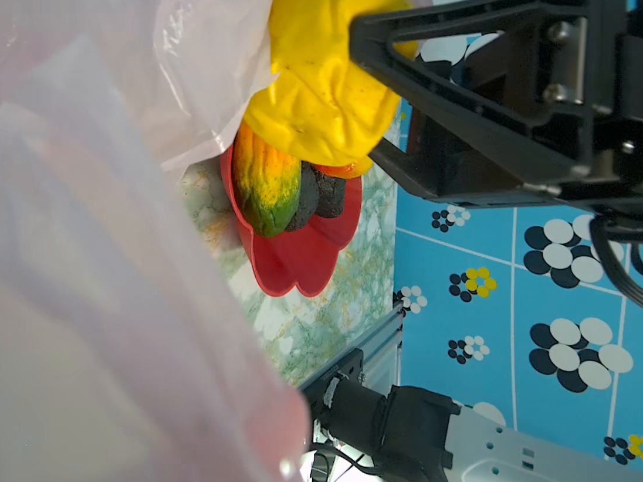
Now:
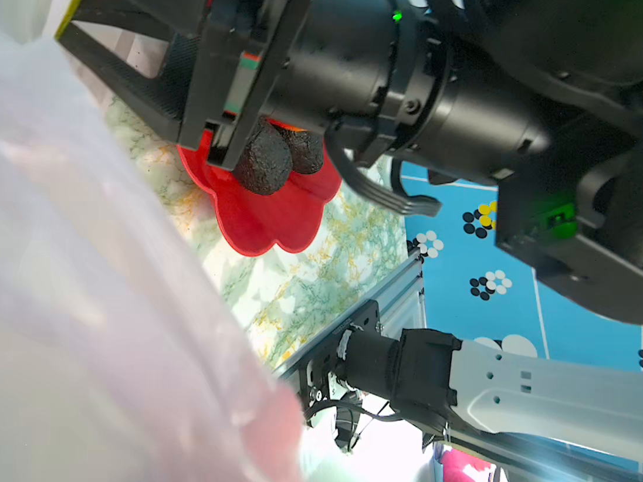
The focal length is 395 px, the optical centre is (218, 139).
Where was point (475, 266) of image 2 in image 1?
[455, 328]
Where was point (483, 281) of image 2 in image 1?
[461, 344]
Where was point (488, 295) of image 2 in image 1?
[465, 359]
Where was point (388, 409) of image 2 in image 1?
[367, 461]
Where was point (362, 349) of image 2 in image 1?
[348, 399]
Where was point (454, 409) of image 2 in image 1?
[447, 472]
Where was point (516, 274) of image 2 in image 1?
[495, 342]
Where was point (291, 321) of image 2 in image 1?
[287, 362]
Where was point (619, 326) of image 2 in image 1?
[591, 410]
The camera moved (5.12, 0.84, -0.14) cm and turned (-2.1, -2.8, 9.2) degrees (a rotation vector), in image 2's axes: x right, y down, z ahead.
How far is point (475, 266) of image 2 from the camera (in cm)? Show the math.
Same point in image 1: (455, 328)
Lens distortion: small, but non-square pixels can throw off triangulation
Estimated depth ≈ 71.3 cm
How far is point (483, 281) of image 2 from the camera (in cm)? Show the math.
Same point in image 1: (461, 344)
Lens distortion: small, but non-square pixels can throw off triangulation
Estimated depth ≈ 70.6 cm
